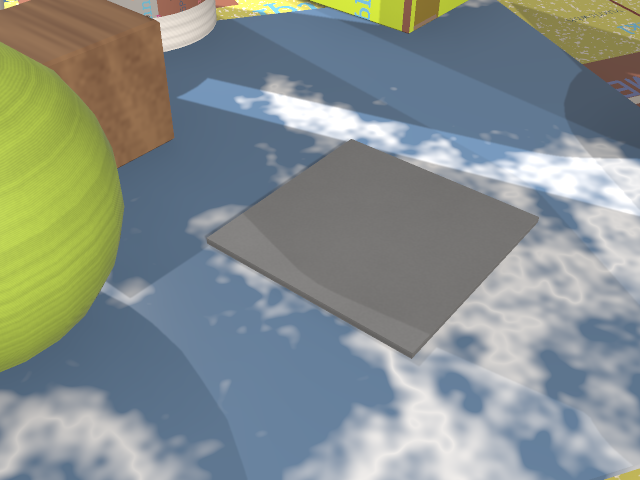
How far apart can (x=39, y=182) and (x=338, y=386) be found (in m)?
0.08

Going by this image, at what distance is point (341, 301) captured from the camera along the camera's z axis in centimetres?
19.2

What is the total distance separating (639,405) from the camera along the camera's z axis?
17.0cm

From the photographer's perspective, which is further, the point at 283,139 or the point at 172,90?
the point at 172,90

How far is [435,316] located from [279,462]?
56 millimetres

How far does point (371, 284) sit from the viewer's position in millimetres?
197

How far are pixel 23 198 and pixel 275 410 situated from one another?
0.07 m

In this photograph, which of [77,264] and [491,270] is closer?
[77,264]

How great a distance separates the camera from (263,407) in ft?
0.55

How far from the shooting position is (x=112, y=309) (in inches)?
7.55

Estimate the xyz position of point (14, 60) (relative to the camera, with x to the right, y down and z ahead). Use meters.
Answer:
(-0.063, -0.037, 0.153)

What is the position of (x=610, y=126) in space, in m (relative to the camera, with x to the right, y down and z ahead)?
(0.104, -0.041, 0.267)

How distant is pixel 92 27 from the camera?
0.731 ft

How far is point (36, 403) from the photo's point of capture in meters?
0.17

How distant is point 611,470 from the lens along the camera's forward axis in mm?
157

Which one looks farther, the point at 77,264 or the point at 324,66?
the point at 324,66

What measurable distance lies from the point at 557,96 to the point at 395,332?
0.477 feet
